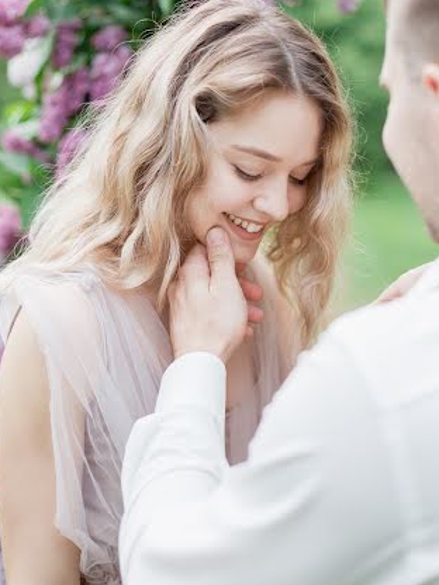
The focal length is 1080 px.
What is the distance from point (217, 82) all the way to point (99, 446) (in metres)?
0.75

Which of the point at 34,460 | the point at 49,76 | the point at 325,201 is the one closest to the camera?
the point at 34,460

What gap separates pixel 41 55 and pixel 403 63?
2.04 metres

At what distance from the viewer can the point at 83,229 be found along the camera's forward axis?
2.30m

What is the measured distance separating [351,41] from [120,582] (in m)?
10.0

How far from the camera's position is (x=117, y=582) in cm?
213

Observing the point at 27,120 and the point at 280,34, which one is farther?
the point at 27,120

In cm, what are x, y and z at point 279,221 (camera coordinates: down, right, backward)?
(-15, 13, -231)

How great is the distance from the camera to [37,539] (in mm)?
2021

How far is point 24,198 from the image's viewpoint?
129 inches

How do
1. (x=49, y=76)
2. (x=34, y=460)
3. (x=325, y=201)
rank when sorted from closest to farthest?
(x=34, y=460)
(x=325, y=201)
(x=49, y=76)

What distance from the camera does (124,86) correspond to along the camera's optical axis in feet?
8.05

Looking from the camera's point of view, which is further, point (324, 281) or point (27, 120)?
point (27, 120)

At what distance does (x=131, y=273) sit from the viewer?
7.19 ft

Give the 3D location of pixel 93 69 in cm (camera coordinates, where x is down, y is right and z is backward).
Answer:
(-64, -36, -310)

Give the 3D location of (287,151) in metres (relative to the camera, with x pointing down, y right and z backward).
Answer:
(-0.28, 0.14, -2.15)

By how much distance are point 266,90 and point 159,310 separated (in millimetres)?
496

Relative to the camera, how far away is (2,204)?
3412 mm

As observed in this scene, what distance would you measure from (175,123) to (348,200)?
522 mm

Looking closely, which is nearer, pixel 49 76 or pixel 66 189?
pixel 66 189

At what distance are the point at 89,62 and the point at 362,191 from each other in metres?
0.90

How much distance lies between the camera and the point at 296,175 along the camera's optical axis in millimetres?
2284

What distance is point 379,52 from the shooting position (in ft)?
37.9
